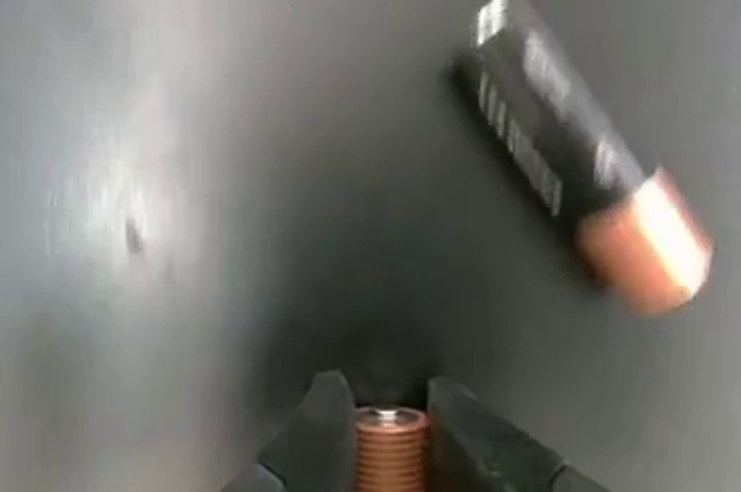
The camera's distance to the dark copper-ended battery at column 639, row 234 comes out to 4.0 inches.
At full length, the dark copper-ended battery at column 639, row 234 measures close to 2.2 inches.
